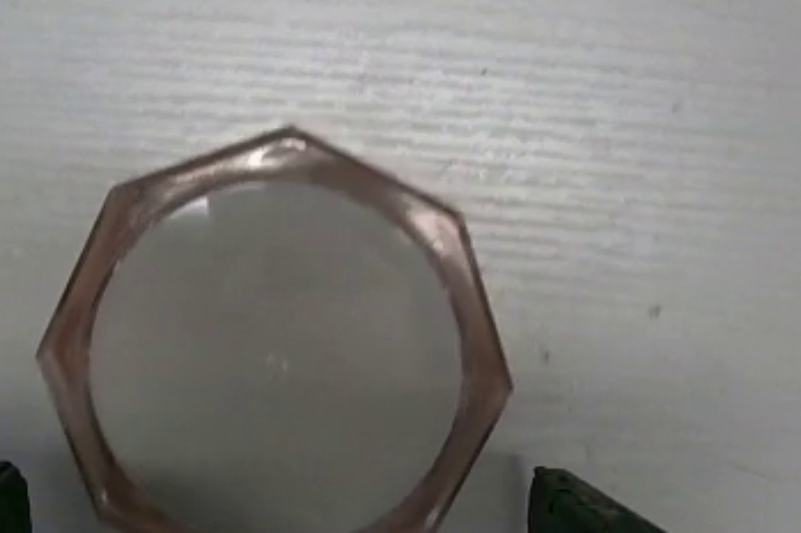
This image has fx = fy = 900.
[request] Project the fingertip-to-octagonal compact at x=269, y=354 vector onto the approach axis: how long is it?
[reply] 17mm
